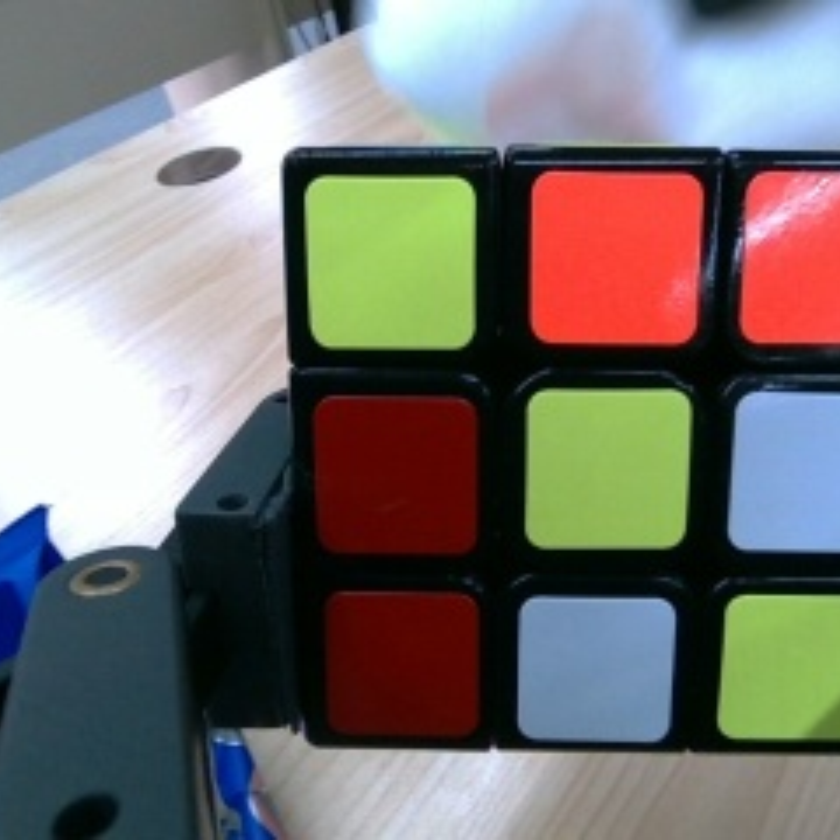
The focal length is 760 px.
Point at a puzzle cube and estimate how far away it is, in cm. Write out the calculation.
Pixel: (607, 449)
Edges: (610, 148), (610, 747)
Size in the image = 747 − 148 = 599 px
True size ≈ 6.3 cm
Distance = focal length × true size ÷ size in the image = 760 × 6.3 ÷ 599 = 8.0 cm
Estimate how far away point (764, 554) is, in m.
0.079
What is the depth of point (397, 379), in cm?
7.8
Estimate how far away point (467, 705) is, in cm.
8.2
